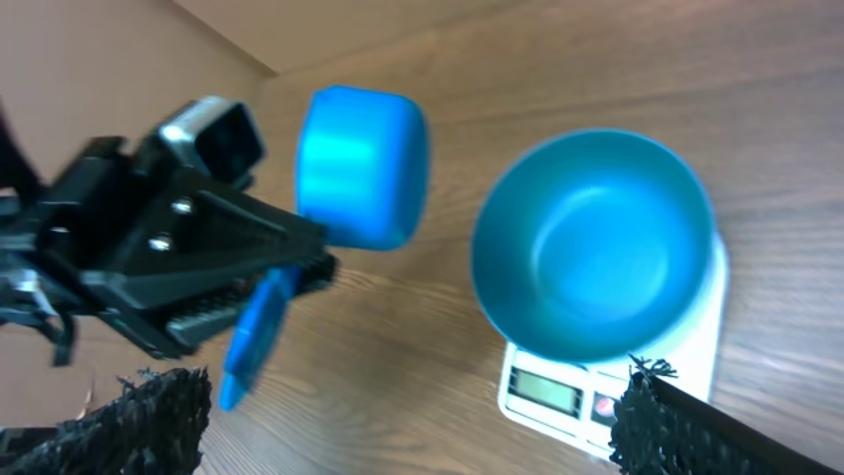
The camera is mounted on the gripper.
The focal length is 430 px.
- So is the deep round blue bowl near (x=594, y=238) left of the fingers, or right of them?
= right
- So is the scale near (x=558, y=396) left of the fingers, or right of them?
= right
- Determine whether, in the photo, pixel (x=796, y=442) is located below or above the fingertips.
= below
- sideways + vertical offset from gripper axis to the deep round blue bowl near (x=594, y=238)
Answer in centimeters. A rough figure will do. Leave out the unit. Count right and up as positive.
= (14, -8)
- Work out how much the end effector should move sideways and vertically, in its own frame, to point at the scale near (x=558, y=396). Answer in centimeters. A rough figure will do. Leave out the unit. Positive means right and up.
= (11, -20)
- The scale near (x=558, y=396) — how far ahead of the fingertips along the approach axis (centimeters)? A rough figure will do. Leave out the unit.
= 19
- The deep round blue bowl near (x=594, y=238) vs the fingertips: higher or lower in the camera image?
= higher
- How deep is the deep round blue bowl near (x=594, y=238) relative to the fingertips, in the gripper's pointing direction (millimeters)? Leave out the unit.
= 247
